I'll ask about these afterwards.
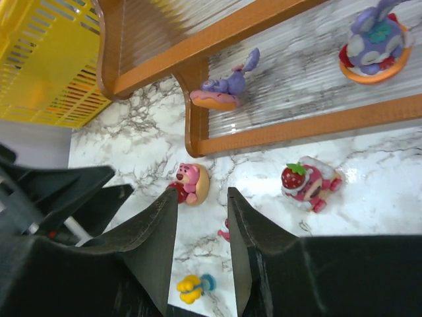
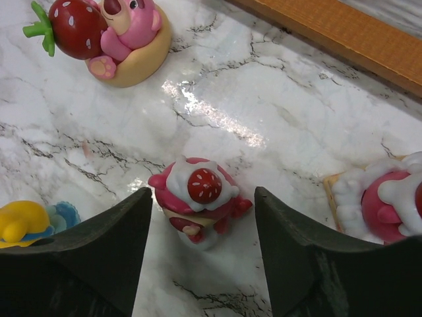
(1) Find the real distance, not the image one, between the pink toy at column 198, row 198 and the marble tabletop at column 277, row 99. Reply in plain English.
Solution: Straight-line distance, the pink toy at column 198, row 198 to the marble tabletop at column 277, row 99: 9.1 cm.
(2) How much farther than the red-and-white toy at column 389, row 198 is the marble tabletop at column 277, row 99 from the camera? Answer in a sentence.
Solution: The extra depth of the marble tabletop at column 277, row 99 over the red-and-white toy at column 389, row 198 is 6.5 cm.
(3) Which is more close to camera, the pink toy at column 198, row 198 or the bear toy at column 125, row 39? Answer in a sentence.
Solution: Between the pink toy at column 198, row 198 and the bear toy at column 125, row 39, the lens is nearest to the pink toy.
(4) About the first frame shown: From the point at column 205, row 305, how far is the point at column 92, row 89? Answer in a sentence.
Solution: Measured point to point, the point at column 205, row 305 and the point at column 92, row 89 are 44.2 cm apart.
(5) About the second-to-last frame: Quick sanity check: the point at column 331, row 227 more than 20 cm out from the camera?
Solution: Yes
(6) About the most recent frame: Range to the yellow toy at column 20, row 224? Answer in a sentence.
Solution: The distance from the camera to the yellow toy at column 20, row 224 is 13.0 cm.
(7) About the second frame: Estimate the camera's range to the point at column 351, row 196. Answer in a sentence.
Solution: The picture puts the point at column 351, row 196 at a depth of 11.5 cm.
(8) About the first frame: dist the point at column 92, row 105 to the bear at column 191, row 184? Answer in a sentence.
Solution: In the real scene, the point at column 92, row 105 and the bear at column 191, row 184 are separated by 35.1 cm, point to point.
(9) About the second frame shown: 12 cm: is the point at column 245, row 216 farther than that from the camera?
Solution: Yes
